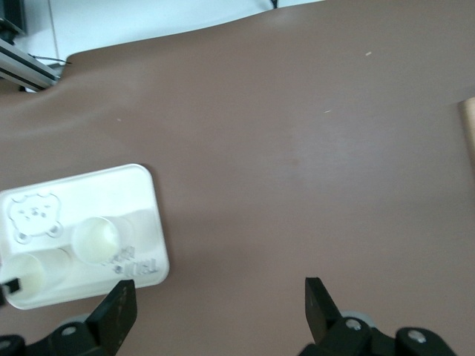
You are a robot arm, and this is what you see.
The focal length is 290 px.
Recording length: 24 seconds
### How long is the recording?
The recording is 24 seconds long.

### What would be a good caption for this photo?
Black gripper fingers hover over a brown surface with a white tray on it.

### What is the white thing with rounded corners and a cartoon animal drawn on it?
It looks like a tray decorated with a bear-like cartoon face.

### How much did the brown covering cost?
The photo can't tell me that.

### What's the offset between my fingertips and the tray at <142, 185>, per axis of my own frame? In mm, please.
163 millimeters left, 6 millimeters up and 365 millimeters forward.

